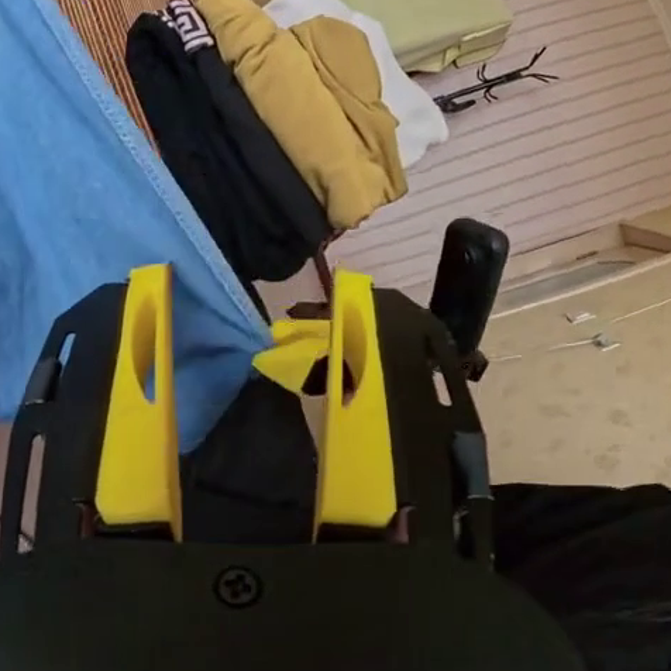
The depth gap between the surface at <512, 361> and the farther surface at <595, 97> is 54 cm.
